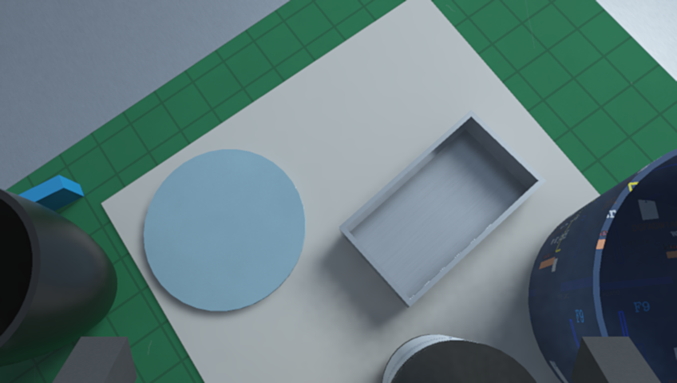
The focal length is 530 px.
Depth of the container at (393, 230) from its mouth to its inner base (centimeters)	2.2
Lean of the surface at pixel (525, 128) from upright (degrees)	90
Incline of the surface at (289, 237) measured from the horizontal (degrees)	0
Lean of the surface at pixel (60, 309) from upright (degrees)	2
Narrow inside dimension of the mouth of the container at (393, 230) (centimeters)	5.4
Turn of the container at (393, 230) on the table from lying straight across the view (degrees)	41
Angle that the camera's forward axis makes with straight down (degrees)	15
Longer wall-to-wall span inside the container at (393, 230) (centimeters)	10.1
